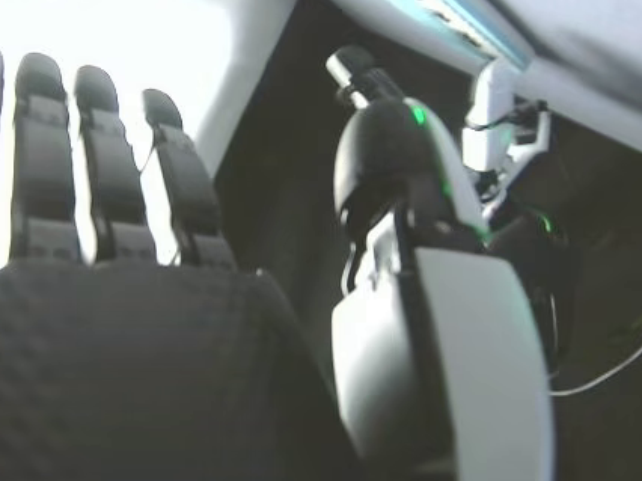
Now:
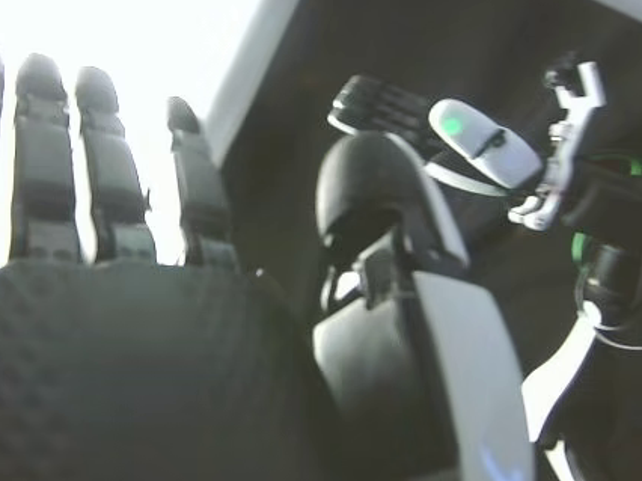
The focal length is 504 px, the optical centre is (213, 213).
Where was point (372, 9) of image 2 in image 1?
[321, 102]
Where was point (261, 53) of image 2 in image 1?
[218, 141]
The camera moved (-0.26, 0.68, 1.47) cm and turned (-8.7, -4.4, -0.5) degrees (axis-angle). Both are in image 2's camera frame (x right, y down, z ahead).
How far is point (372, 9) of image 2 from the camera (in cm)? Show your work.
Match in image 1: (321, 102)
Lens distortion: small
With the camera's turn undone = (321, 102) rotated by (8.7, 4.4, 0.5) degrees = (370, 16)
Disparity in y = 16 - 9 = 7 px, too small to triangulate
Estimated depth: about 80.4 cm
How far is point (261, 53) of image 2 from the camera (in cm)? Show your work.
Match in image 1: (218, 141)
Lens distortion: small
With the camera's turn undone = (218, 141) rotated by (8.7, 4.4, 0.5) degrees = (259, 60)
Disparity in y = 60 - 53 = 7 px, too small to triangulate
Estimated depth: about 77.6 cm
